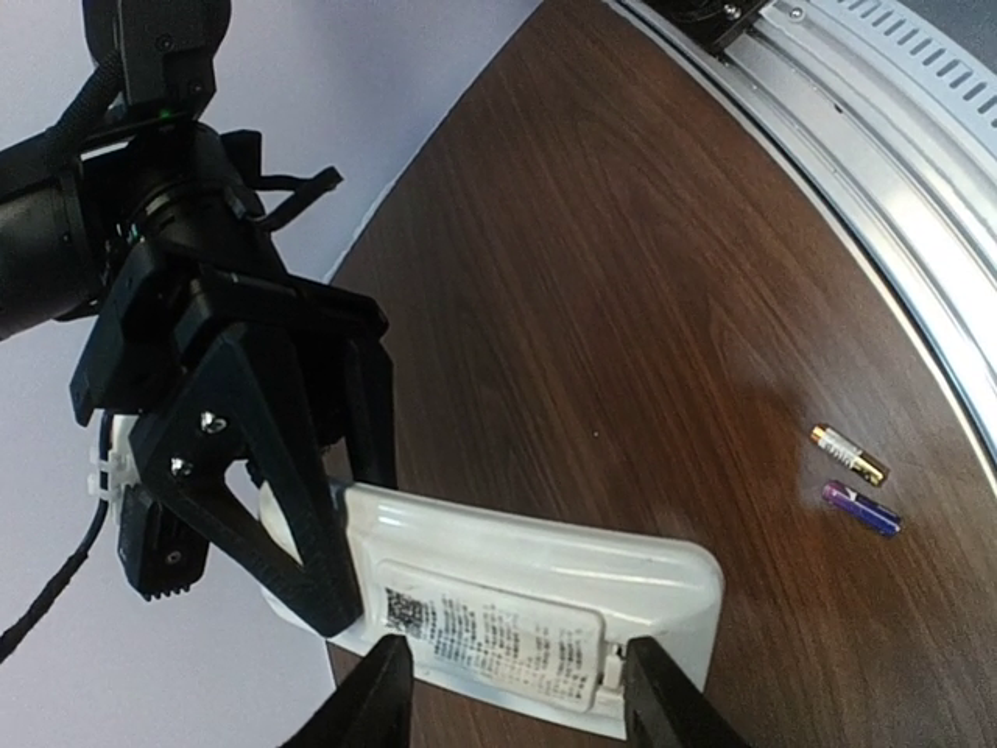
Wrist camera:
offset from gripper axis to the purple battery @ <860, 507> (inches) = 6 to the right, 2 down
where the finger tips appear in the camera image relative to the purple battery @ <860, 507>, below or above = below
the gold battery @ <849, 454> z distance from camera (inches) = 8
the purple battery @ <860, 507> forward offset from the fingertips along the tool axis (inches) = 4
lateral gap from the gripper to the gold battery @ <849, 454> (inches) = 6 to the right
